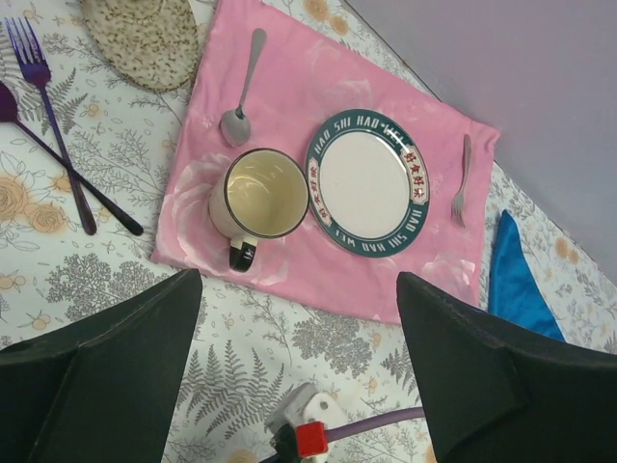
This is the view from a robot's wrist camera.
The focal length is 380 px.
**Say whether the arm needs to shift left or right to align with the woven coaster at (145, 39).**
left

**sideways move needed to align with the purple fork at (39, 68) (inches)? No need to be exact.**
left 10 in

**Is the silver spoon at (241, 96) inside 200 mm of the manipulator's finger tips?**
no

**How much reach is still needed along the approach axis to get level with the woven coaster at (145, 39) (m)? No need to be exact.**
around 0.35 m

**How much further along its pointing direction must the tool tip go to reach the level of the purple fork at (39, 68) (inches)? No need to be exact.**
around 11 in

